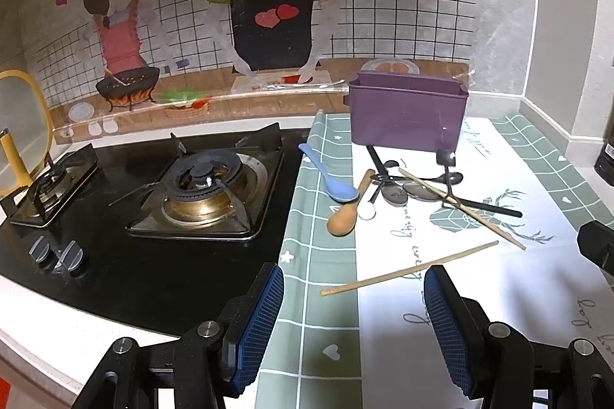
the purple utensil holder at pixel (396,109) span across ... 17.9 cm
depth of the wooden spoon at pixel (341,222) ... 34.9 cm
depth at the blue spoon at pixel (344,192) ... 38.7 cm
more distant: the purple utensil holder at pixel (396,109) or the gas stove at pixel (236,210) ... The purple utensil holder
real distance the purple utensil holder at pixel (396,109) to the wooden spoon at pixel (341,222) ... 21.1 cm
